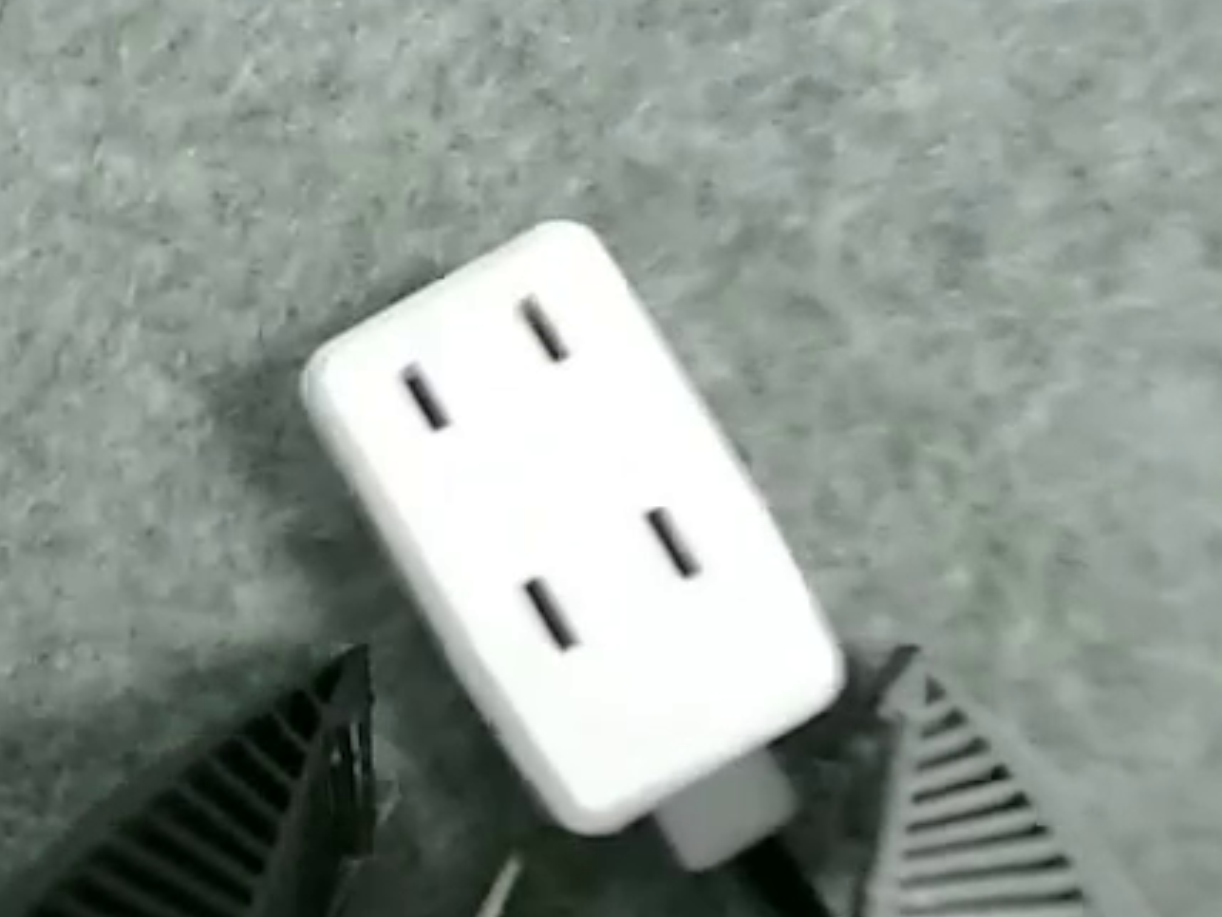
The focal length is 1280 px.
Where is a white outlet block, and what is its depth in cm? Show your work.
Location: (573, 551)
Edge pixels: (434, 283), (755, 840)
Apparent size = √((755 − 434)² + (840 − 283)²) = 643 px
Real size ≈ 5.8 cm
Depth = focal length × real size / apparent size = 1280 × 5.8 / 643 = 11.5 cm
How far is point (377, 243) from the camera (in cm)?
13.5
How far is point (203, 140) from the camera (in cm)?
13.9
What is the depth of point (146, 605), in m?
0.130
